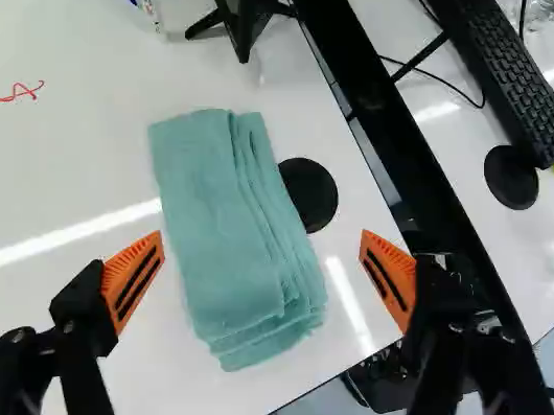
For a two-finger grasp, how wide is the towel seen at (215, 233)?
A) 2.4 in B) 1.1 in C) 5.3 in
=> C)
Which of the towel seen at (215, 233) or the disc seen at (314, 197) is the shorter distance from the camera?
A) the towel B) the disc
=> A)
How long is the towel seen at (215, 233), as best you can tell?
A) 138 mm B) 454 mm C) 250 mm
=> C)
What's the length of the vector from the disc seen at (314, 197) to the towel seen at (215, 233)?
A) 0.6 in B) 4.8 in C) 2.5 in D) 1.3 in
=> B)
